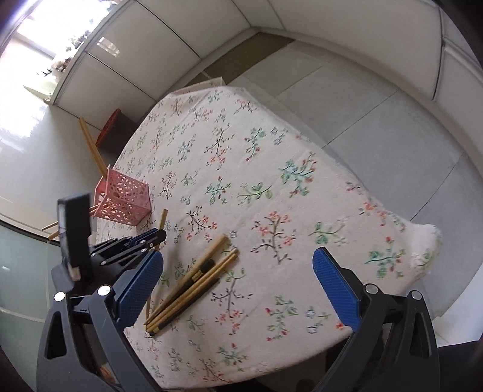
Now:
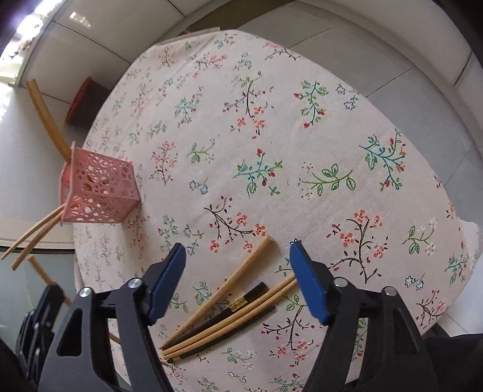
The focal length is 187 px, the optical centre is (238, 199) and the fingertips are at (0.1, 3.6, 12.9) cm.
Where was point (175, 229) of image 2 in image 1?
[169, 227]
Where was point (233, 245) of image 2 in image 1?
[199, 236]
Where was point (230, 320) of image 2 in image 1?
[191, 290]
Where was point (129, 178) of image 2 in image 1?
[145, 194]
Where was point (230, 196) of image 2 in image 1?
[201, 205]
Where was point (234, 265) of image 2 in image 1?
[198, 249]
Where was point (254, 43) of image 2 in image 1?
[230, 100]
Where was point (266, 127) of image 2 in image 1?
[225, 162]
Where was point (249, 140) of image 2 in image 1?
[215, 171]
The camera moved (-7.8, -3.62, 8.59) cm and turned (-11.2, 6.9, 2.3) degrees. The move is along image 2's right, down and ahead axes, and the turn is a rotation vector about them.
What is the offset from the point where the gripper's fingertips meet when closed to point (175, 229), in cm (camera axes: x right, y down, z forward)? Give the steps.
In image 1: (169, 227)
Lens distortion: small
Without the rotation = (169, 227) rotated by (11.2, -6.9, -2.3) degrees = (144, 194)
Parallax in y = 194 - 229 = -35 px
Pixels from centre = 194 - 199 = -5 px
Depth = (focal length * move down - pixels from centre * move ahead) / parallax = (187 * (-3.62) - (-5) * 8.59) / (-35) = (-676.94 - (-42.95)) / (-35) = -633.99 / (-35) = 18.1 cm
Right of the camera ~ -6.4 cm
Down from the camera ~ 3.1 cm
Offset = (right, down, depth) - fingertips = (-6.4, 3.1, 18.1) - (0.1, 3.6, 12.9) = (-6.5, -0.5, 5.2) cm
Would the fingertips close on that exact spot? no
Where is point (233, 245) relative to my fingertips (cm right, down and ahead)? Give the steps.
In image 1: (199, 236)
Lens distortion: small
Without the rotation = (199, 236) rotated by (11.2, -6.9, -2.3) degrees = (177, 202)
Parallax in x = 177 - 233 = -56 px
Pixels from centre = 177 - 238 = -61 px
Depth = (focal length * move right - pixels from centre * move ahead) / parallax = (187 * (-7.8) - (-61) * 8.59) / (-56) = (-1458.6 - (-523.99)) / (-56) = -934.61 / (-56) = 16.7 cm
Right of the camera ~ -0.5 cm
Down from the camera ~ 4.3 cm
Offset = (right, down, depth) - fingertips = (-0.5, 4.3, 16.7) - (0.1, 3.6, 12.9) = (-0.6, 0.7, 3.8) cm
Would the fingertips close on that exact spot? no
